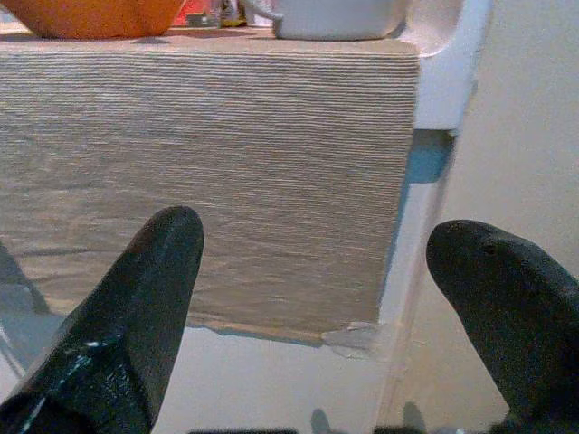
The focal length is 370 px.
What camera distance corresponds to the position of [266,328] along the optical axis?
0.292 meters

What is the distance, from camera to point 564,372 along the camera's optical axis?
2.43 inches

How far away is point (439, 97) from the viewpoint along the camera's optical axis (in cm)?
17.6

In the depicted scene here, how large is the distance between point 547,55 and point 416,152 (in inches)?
2.73

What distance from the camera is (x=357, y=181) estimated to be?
0.203m

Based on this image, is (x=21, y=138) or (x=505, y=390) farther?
(x=21, y=138)

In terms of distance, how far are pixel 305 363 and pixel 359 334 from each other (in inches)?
2.43

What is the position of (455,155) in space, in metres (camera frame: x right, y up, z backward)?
(0.086, 0.030, -0.191)

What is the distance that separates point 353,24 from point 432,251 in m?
0.173

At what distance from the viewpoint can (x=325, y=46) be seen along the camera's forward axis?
0.589ft

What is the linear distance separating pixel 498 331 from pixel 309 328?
220 millimetres

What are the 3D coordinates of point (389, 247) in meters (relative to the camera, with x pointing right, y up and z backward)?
(0.064, -0.023, -0.238)

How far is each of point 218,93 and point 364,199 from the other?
98 mm

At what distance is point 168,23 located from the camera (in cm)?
26.7

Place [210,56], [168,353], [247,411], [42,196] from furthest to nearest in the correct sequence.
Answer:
[247,411]
[42,196]
[210,56]
[168,353]

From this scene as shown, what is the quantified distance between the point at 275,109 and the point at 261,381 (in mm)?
257

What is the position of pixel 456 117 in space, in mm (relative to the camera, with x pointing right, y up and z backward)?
(82, 47, -181)

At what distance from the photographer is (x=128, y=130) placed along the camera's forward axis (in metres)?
0.203

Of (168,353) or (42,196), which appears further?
(42,196)

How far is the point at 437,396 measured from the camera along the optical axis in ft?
0.984

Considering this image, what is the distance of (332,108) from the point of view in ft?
0.595

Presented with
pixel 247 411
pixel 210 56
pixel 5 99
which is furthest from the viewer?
pixel 247 411
